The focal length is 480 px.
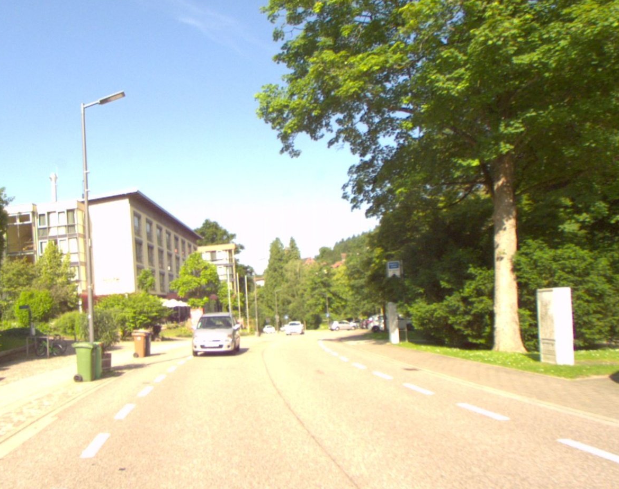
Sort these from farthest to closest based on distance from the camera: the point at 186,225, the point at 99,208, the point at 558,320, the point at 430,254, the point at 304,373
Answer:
the point at 186,225, the point at 99,208, the point at 430,254, the point at 304,373, the point at 558,320

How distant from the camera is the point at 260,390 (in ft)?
32.3

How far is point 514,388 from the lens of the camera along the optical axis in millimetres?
9927

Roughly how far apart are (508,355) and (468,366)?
11.4ft

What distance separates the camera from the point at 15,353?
52.8 ft

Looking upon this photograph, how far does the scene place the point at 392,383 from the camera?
1082 cm

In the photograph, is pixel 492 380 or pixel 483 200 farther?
pixel 483 200

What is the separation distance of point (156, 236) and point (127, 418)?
52345 mm

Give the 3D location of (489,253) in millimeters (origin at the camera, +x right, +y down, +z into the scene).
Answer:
(5806, 447, 18704)

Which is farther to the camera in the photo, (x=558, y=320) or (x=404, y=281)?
(x=404, y=281)

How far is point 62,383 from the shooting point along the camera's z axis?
1069cm

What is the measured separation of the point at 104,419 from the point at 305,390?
14.1 feet

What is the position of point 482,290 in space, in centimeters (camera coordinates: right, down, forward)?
(521, 156, 1710)

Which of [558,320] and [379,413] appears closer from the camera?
[379,413]

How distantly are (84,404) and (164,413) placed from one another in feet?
6.02

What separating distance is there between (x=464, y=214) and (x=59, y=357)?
20.4 metres

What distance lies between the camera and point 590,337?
51.2ft

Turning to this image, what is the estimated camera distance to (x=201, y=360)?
16.4 meters

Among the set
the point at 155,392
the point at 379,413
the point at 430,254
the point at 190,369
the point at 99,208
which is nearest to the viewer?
the point at 379,413

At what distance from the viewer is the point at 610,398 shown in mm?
8674

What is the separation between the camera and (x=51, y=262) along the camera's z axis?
3553 cm

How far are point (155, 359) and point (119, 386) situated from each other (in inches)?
269

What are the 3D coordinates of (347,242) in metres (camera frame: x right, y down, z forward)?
(2.37, -0.03, 38.46)
